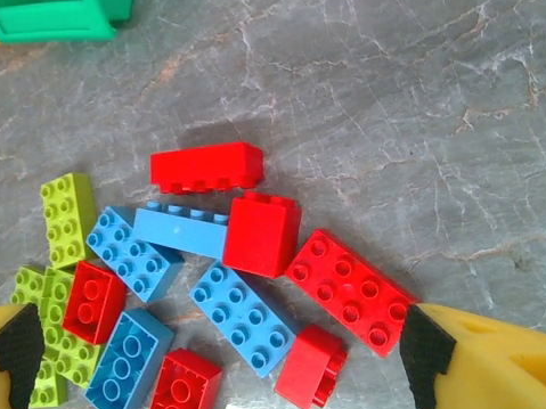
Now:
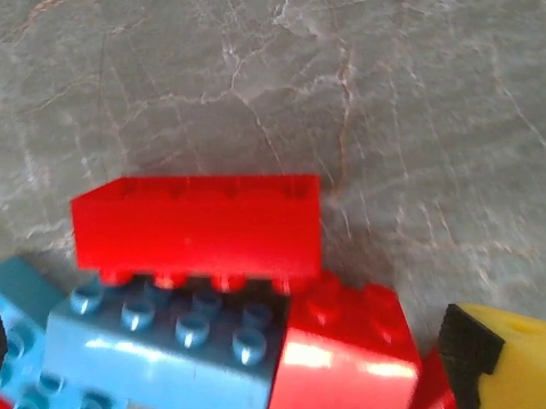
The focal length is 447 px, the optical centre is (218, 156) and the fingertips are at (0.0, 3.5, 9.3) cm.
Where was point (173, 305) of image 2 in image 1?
[191, 204]
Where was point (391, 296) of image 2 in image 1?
[293, 201]
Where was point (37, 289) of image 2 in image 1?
[132, 217]
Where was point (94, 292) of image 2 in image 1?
[157, 201]
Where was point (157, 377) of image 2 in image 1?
[180, 231]
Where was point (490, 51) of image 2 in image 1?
[329, 87]
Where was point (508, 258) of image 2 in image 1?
[349, 180]
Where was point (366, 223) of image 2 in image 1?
[284, 171]
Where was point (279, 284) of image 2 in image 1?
[232, 182]
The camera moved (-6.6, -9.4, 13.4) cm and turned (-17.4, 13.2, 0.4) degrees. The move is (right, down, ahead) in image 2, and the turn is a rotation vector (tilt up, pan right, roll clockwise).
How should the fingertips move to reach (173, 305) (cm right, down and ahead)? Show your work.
Same point in image 1: (191, 204)
Lens distortion: small
Corrected for the turn = (191, 204) rotated by (17.4, -13.2, -0.4) degrees = (82, 66)
Parallax in y = 66 - 305 = -239 px
Pixels from centre = 66 - 156 = -90 px
Depth = (focal length × move down - pixels from centre × move ahead) / parallax = (447 × (-9.4) - (-90) × 13.4) / (-239) = (-4201.8 - (-1206)) / (-239) = -2995.8 / (-239) = 12.5 cm
Right of the camera = (x - centre x) × depth / focal length = (173 - 218) × 12.5 / 447 = -1.3 cm
Down from the camera = (y - centre y) × depth / focal length = (305 - 156) × 12.5 / 447 = 4.2 cm
From the fingertips = (right, down, depth) - fingertips = (-1.3, 4.2, 12.5) - (0.0, 3.5, 9.3) = (-1.3, 0.7, 3.2) cm
Would closing now pinch that exact spot? no
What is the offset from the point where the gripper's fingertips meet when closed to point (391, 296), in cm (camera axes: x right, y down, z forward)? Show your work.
Same point in image 1: (293, 201)
Lens distortion: small
Corrected for the turn = (293, 201) rotated by (17.4, -13.2, -0.4) degrees = (189, 63)
Parallax in y = 63 - 296 = -233 px
Pixels from centre = 63 - 156 = -93 px
Depth = (focal length × move down - pixels from centre × move ahead) / parallax = (447 × (-9.4) - (-93) × 13.4) / (-233) = (-4201.8 - (-1246.2)) / (-233) = -2955.6 / (-233) = 12.7 cm
Right of the camera = (x - centre x) × depth / focal length = (391 - 218) × 12.7 / 447 = 4.9 cm
Down from the camera = (y - centre y) × depth / focal length = (296 - 156) × 12.7 / 447 = 4.0 cm
From the fingertips = (right, down, depth) - fingertips = (4.9, 4.0, 12.7) - (0.0, 3.5, 9.3) = (4.9, 0.5, 3.4) cm
Would closing now pinch that exact spot? no
